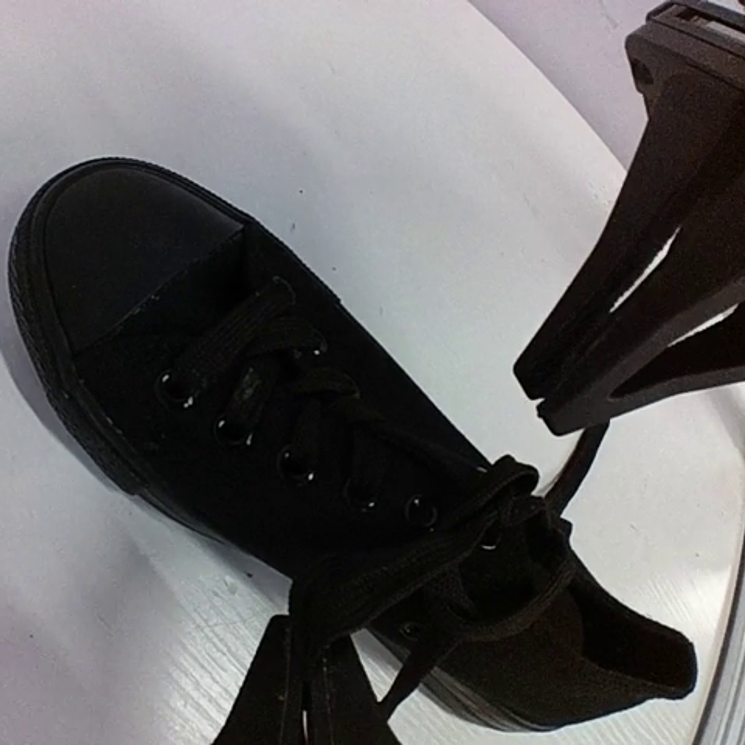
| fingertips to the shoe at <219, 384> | 58 millimeters |
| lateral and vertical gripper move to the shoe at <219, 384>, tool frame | 22 millimeters to the left and 31 millimeters up |
